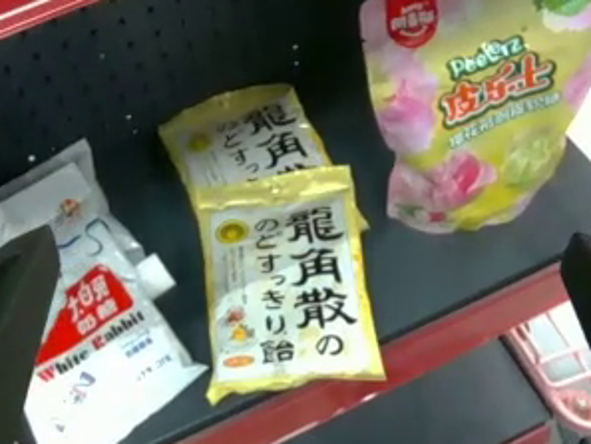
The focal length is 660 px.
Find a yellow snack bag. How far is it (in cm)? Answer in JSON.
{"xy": [291, 311], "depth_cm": 49.4}
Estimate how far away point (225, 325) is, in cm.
49.4
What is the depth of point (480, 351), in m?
0.90
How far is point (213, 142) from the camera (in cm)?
58.8
